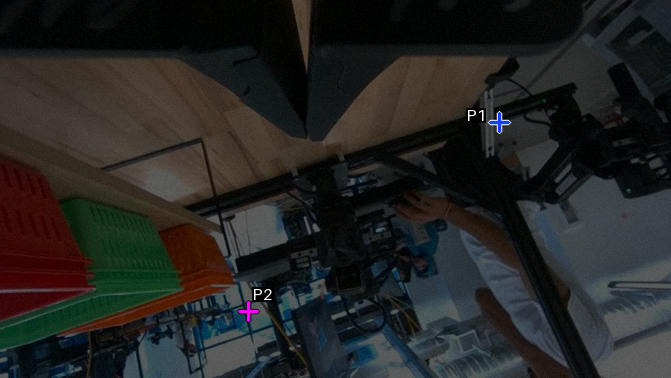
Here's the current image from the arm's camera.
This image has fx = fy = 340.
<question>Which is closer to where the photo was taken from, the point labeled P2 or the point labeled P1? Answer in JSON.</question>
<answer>{"answer": "point labeled P1"}</answer>
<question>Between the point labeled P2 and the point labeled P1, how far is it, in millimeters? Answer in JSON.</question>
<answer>{"answer_mm": 3950}</answer>
